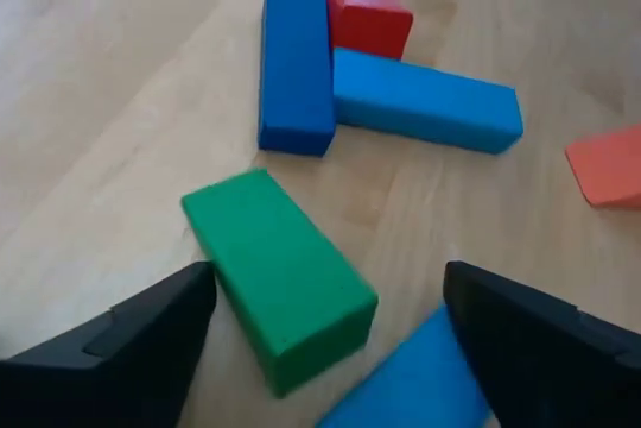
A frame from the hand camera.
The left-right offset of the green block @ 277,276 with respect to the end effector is 0.5 inches left.
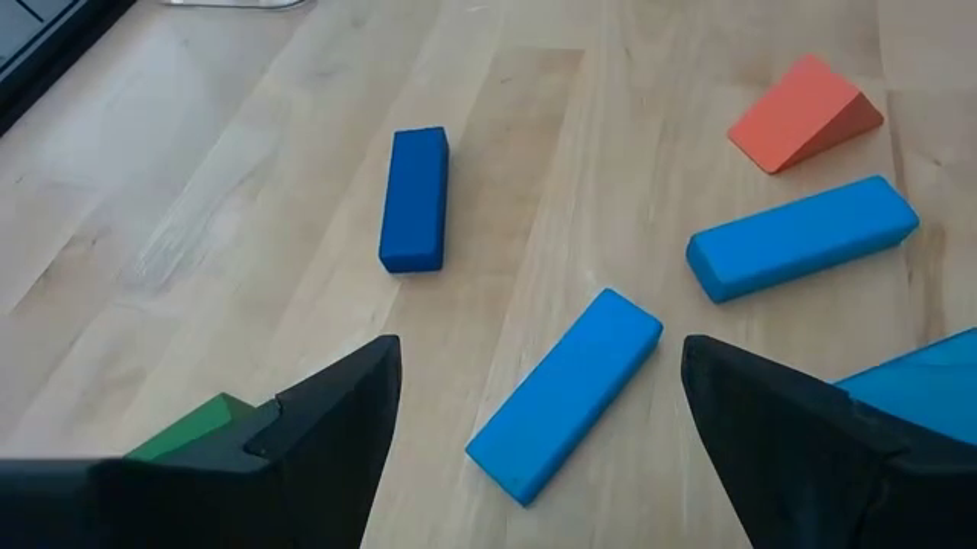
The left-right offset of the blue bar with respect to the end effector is 0.5 inches right.
